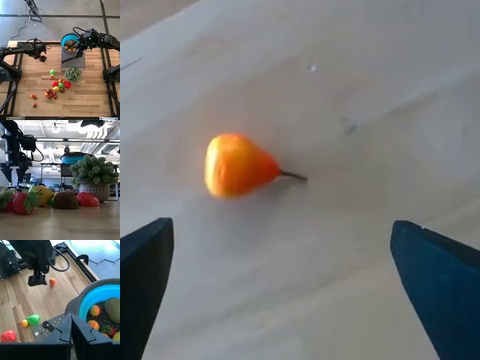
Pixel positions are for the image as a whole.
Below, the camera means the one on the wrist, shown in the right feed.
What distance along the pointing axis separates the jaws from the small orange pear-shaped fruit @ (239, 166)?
~2 in
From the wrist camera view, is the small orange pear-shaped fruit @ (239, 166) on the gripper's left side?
Yes
